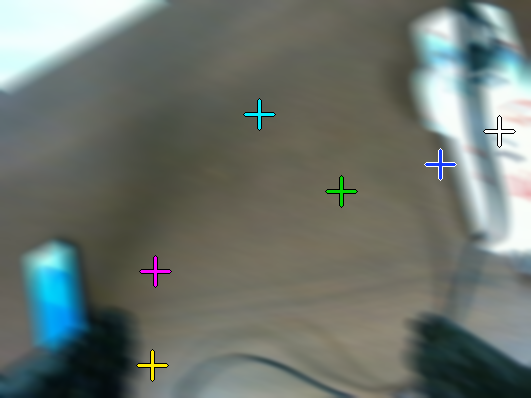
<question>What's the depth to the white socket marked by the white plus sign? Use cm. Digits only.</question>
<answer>27.1</answer>
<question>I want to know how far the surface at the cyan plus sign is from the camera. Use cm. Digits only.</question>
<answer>39.1</answer>
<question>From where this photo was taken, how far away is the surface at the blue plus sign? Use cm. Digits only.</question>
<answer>31.1</answer>
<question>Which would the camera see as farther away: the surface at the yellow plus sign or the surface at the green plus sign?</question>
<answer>surface at the yellow plus sign</answer>
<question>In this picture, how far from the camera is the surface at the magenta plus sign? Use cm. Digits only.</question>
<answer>41.5</answer>
